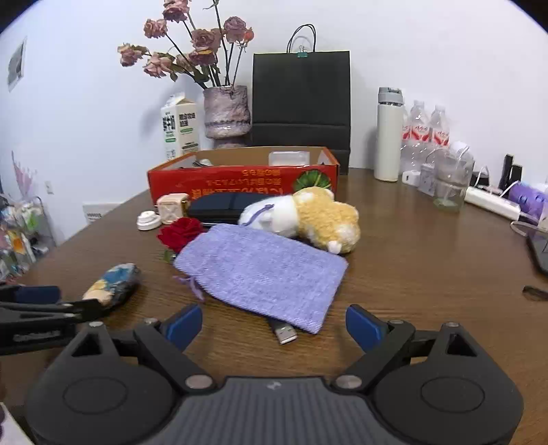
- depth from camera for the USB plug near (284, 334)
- approximately 18 cm
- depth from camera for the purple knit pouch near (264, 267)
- approximately 23 cm
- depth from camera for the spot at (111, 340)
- approximately 7 cm
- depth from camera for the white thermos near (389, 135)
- approximately 51 cm
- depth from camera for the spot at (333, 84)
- approximately 51 cm
